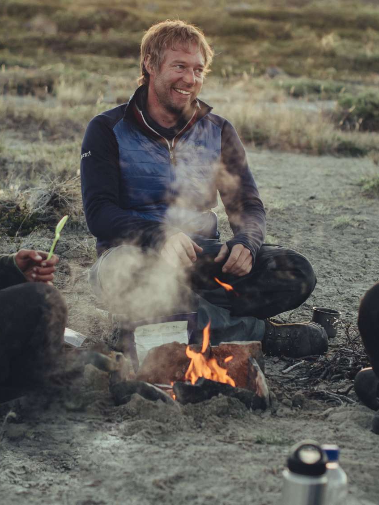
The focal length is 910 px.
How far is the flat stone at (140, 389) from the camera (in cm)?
403.9
